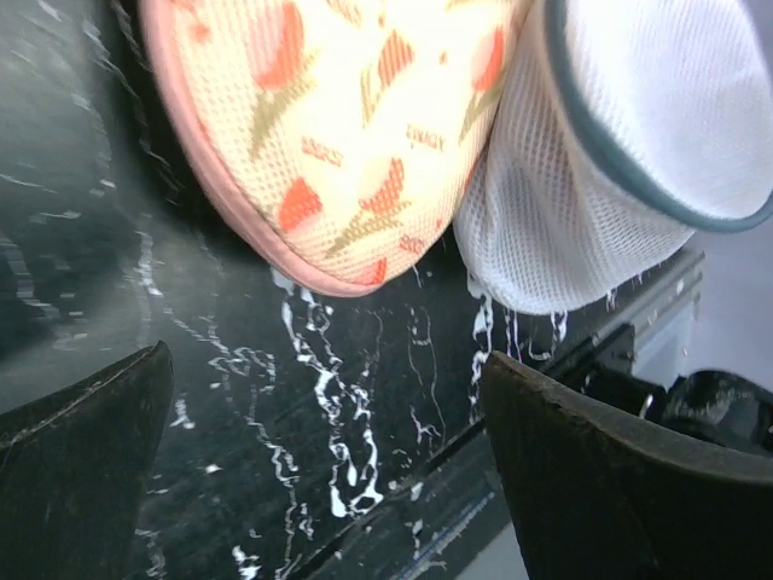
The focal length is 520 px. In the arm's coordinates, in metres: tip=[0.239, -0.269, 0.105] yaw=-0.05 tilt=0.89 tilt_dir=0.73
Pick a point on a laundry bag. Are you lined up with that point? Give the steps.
Laundry bag: pixel (632, 157)
Going straight down, the gripper lands at: (173, 289)
Gap right in the picture ≈ 0.150 m
Gap up in the picture ≈ 0.054 m
Picture right, in the arm's axes = (cos(yaw), sin(yaw)) = (cos(-0.05), sin(-0.05)) = (0.999, -0.050)
Picture up, in the arm's axes = (-sin(yaw), cos(yaw)) = (0.050, 0.999)
Move = gap right · picture right + gap up · picture up = 0.150 · (0.999, -0.050) + 0.054 · (0.050, 0.999) = (0.153, 0.046) m
Target = tip + move = (0.239, -0.269) + (0.153, 0.046) = (0.392, -0.223) m
Distance to move = √(0.153² + 0.046²) = 0.160 m
Lined up (within 0.02 m)? 0.160 ≥ 0.02, so no
